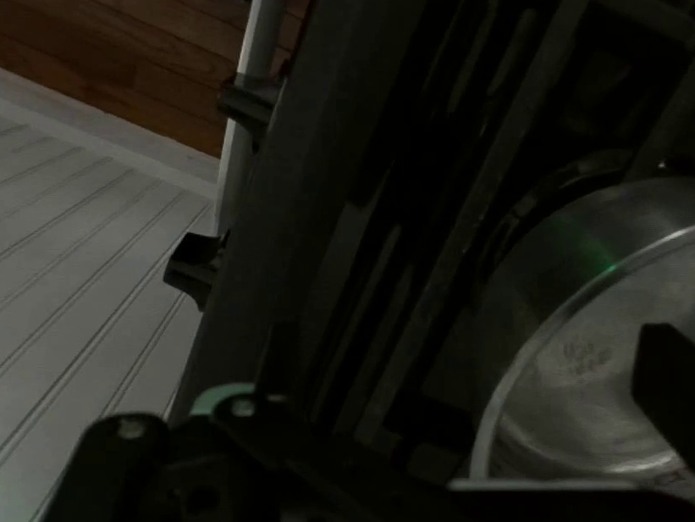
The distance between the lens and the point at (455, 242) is 23.3 cm.
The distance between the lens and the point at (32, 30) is 112.8 cm.
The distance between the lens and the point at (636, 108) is 26.1 cm.
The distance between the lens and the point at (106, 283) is 68.6 cm.
